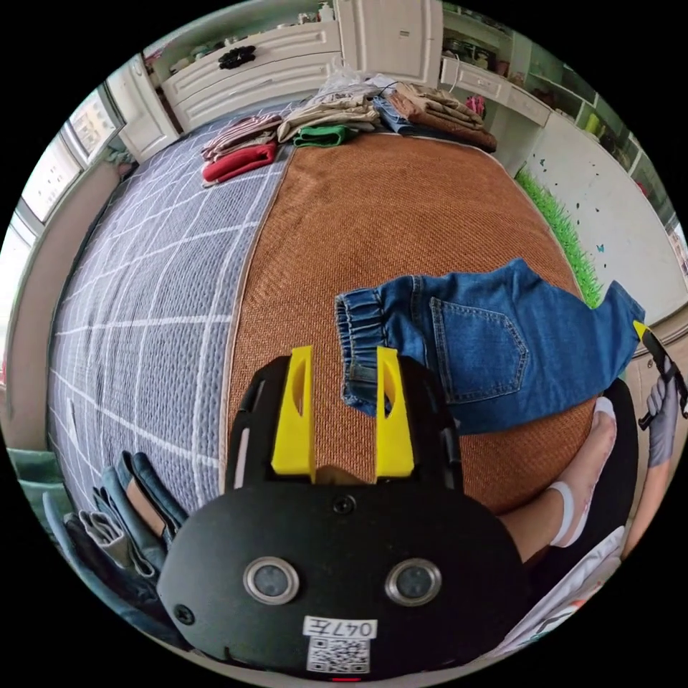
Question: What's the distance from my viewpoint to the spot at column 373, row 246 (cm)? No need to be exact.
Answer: 32 cm.

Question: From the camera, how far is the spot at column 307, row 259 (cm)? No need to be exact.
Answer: 32 cm.

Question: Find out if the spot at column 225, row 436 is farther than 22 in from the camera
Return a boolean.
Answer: False

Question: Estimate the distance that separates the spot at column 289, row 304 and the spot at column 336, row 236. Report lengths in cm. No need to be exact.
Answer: 15 cm.

